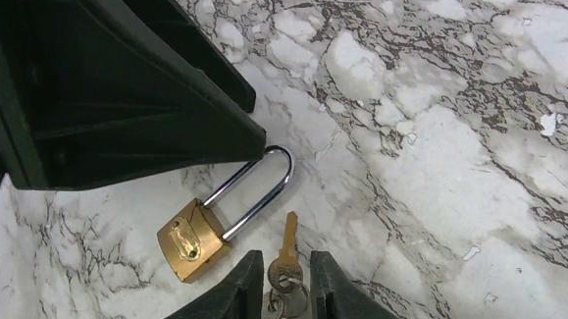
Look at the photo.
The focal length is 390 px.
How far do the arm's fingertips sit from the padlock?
1.9 inches.

